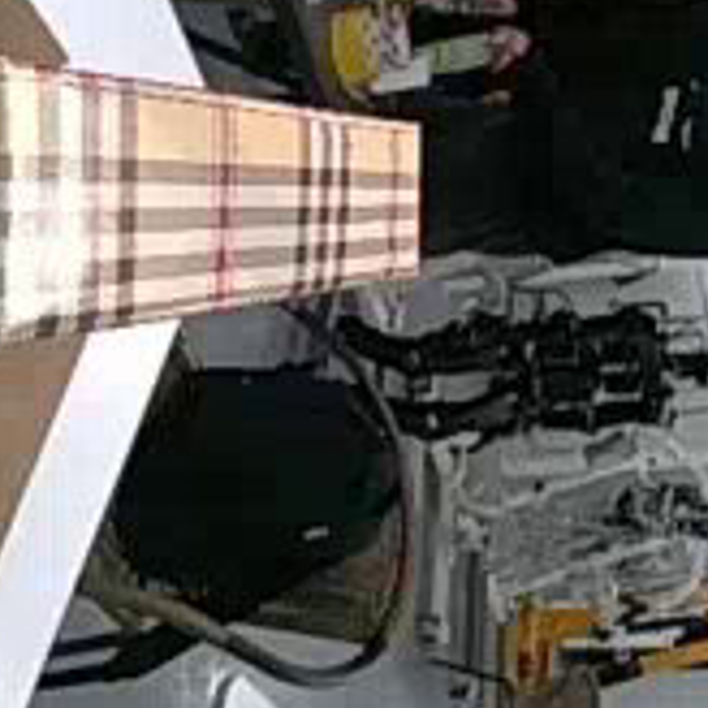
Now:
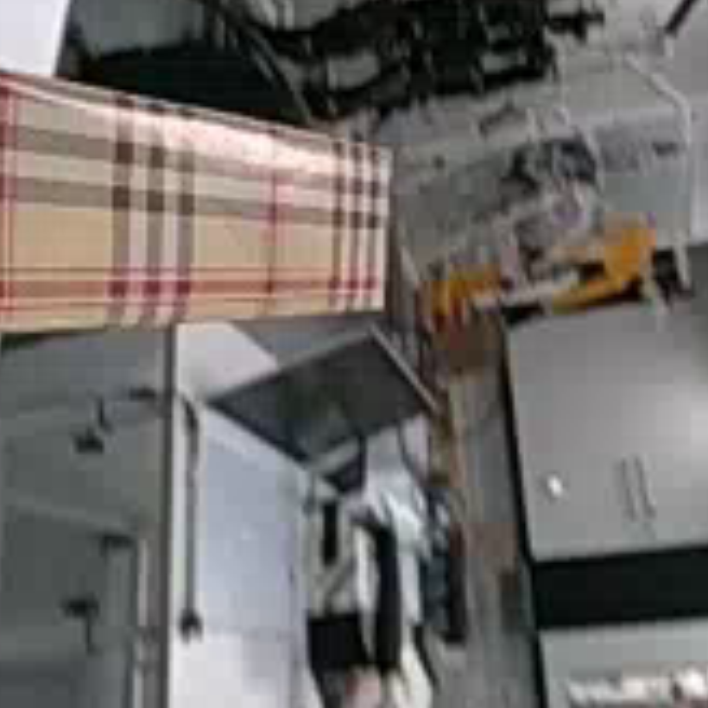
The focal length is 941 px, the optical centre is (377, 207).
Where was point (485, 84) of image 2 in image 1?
[595, 418]
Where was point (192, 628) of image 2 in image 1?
out of view
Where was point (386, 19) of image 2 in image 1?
[497, 339]
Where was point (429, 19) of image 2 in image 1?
[541, 344]
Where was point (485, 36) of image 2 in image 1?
[599, 368]
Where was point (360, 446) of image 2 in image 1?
out of view
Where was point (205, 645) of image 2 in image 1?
out of view
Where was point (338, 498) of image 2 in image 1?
out of view
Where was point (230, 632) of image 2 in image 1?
out of view
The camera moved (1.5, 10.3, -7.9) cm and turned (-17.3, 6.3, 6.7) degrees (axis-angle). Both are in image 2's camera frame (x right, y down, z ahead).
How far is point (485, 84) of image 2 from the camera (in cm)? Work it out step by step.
Same point in image 1: (595, 418)
Lens distortion: small
Without the rotation = (595, 418) rotated by (17.3, -6.3, -6.7) degrees = (491, 110)
Disparity in y = 110 − 84 = 26 px
Pixels from centre = 110 − 207 = -97 px
Depth = (focal length × move down − pixels from centre × move ahead) / disparity = (941 × 10.3 − (-97) × (-7.9)) / 26 = (9692.3 − 766.3) / 26 = 8926 / 26 = 343.3 cm
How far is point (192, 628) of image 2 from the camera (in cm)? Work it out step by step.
Same point in image 1: out of view, so can't triangulate
Depth by eye ≈ 100.3 cm
